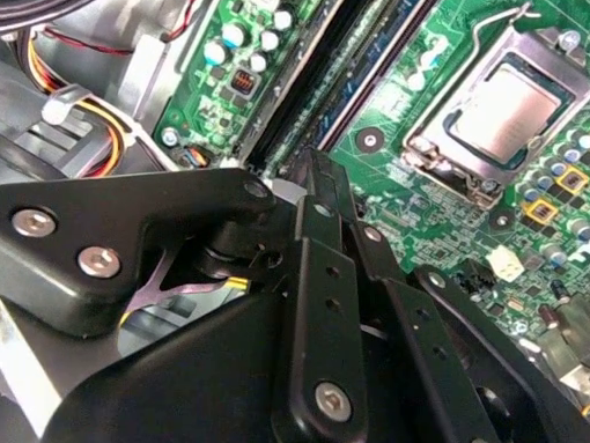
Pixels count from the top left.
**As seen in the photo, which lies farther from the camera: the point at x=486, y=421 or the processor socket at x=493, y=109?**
the processor socket at x=493, y=109

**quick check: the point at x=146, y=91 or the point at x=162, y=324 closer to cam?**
the point at x=146, y=91

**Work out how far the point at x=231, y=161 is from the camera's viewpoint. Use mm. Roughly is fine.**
185 millimeters

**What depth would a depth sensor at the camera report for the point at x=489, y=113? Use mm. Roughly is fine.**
182 millimeters

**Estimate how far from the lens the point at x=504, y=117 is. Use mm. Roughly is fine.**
182 millimeters

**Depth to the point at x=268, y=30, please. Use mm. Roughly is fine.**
162 millimeters

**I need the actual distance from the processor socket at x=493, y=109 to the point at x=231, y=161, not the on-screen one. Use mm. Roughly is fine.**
106 millimeters

